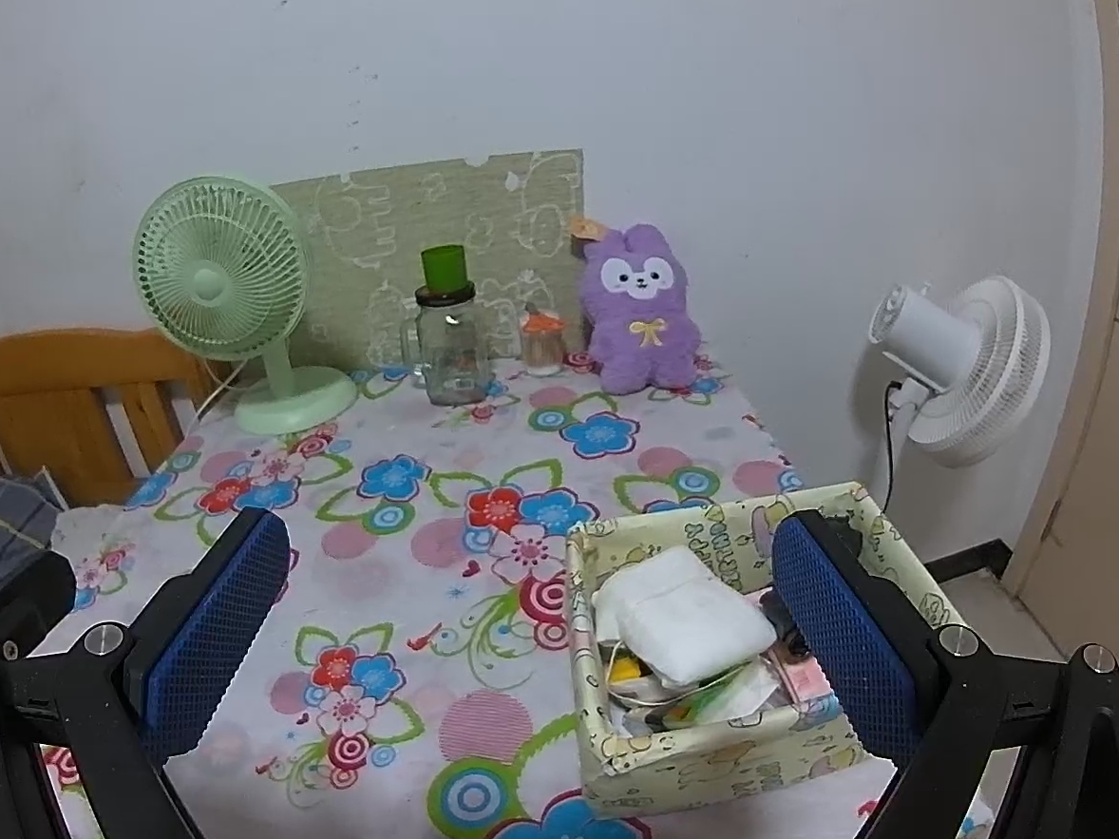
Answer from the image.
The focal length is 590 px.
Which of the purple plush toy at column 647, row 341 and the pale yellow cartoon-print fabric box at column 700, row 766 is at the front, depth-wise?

the pale yellow cartoon-print fabric box

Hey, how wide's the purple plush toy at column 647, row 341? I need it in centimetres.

12.2 cm

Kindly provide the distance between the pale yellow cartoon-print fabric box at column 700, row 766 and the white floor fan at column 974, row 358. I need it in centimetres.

71.9 cm

